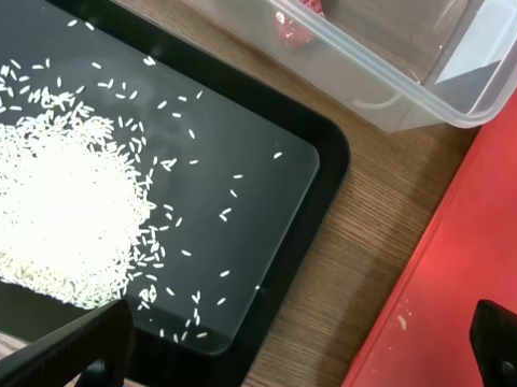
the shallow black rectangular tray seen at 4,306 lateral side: Left
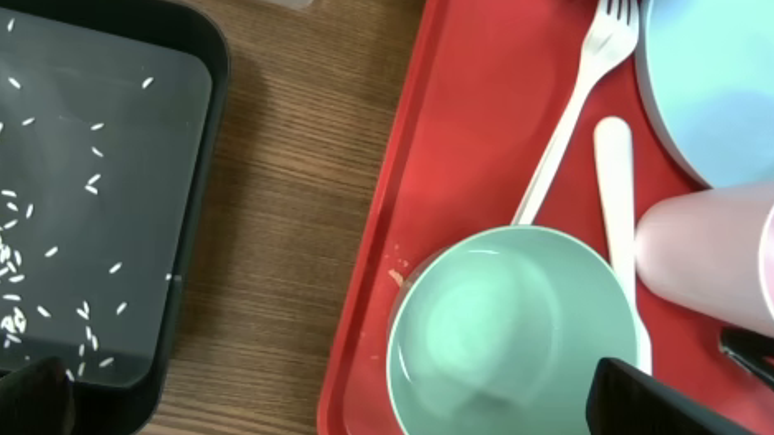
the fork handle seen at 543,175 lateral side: Right
